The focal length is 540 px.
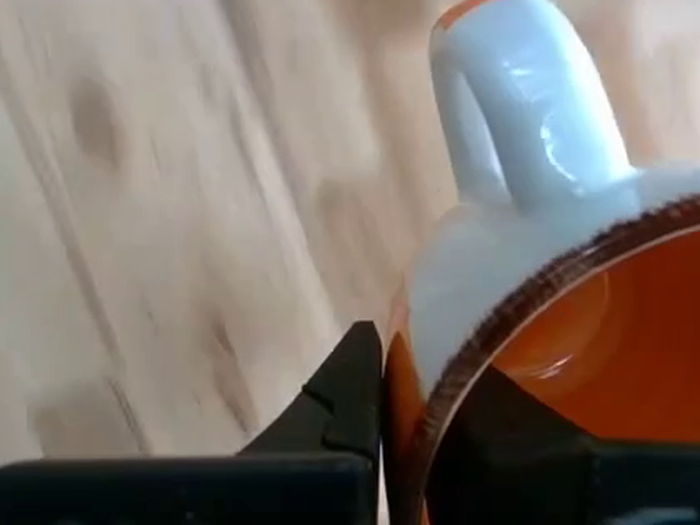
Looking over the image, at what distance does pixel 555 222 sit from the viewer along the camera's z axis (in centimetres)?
7.2

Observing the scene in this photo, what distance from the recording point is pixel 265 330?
0.767 ft

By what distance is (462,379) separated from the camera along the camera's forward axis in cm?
6.8

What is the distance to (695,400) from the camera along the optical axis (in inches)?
4.73

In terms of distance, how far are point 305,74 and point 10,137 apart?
0.127 metres

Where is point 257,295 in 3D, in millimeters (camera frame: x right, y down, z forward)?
(-40, 14, 233)

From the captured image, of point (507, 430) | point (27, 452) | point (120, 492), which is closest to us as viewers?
point (120, 492)

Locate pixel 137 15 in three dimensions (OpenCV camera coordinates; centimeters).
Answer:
(-9.1, -10.6, 22.8)

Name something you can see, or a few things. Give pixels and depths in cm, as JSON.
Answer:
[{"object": "white handle", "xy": [524, 94], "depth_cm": 7.6}, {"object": "orange mug", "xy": [634, 335], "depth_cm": 12.9}]

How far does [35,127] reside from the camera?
0.738 ft

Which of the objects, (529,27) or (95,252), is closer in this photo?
(529,27)

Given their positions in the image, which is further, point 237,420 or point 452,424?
point 237,420

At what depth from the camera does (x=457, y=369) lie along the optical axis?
0.068m

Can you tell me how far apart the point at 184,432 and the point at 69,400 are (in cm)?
5.0

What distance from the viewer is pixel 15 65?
0.735 ft

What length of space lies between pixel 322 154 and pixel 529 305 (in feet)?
0.595

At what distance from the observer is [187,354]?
23.1cm

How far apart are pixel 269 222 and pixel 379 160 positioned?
0.055 metres
